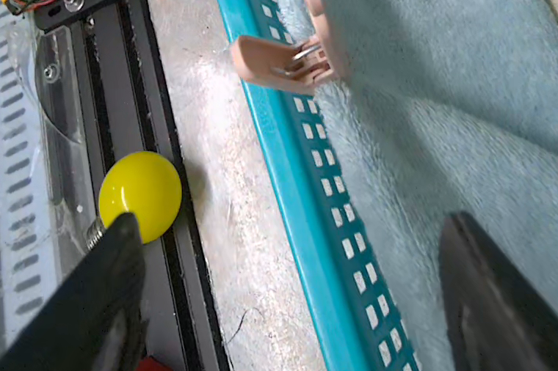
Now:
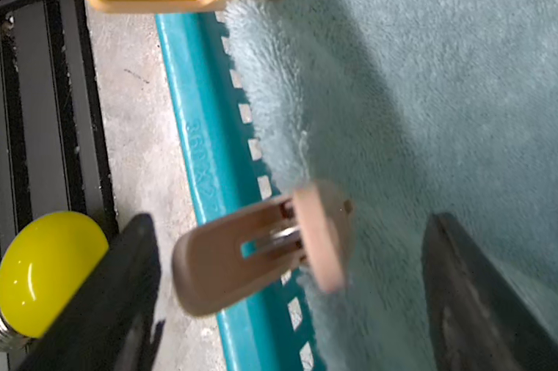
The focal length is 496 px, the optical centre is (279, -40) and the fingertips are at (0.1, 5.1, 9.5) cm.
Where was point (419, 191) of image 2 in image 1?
[407, 75]
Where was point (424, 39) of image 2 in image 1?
out of view
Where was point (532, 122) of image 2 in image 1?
[484, 25]
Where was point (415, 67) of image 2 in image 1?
out of view
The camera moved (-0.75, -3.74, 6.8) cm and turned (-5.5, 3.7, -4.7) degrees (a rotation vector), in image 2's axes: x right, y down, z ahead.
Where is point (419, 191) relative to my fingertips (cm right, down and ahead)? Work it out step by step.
Same point in image 1: (407, 75)
Lens distortion: small
With the camera's turn undone = (407, 75) rotated by (5.5, -3.7, 4.7) degrees = (364, 33)
Parallax in y = 33 - 191 = -158 px
Pixels from centre = 33 - (-40) = 73 px
Depth = (focal length * move down - pixels from centre * move ahead) / parallax = (496 * (-3.74) - 73 * 6.8) / (-158) = (-1855.04 - 496.4) / (-158) = -2351.44 / (-158) = 14.9 cm
Right of the camera ≈ 4.2 cm
Down from the camera ≈ 6.5 cm
From the fingertips = (right, down, depth) - fingertips = (4.2, 6.5, 14.9) - (0.1, 5.1, 9.5) = (4.1, 1.4, 5.4) cm
Would the fingertips close on that exact spot? no
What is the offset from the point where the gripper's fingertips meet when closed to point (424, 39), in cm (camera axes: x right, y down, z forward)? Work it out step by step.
Same point in image 1: out of view, so can't triangulate
Depth by eye ≈ 16.9 cm
Right of the camera ≈ 4.9 cm
Down from the camera ≈ 2.5 cm
From the fingertips = (right, down, depth) - fingertips = (4.9, 2.5, 16.9) - (0.1, 5.1, 9.5) = (4.8, -2.6, 7.4) cm
Would the fingertips close on that exact spot? no
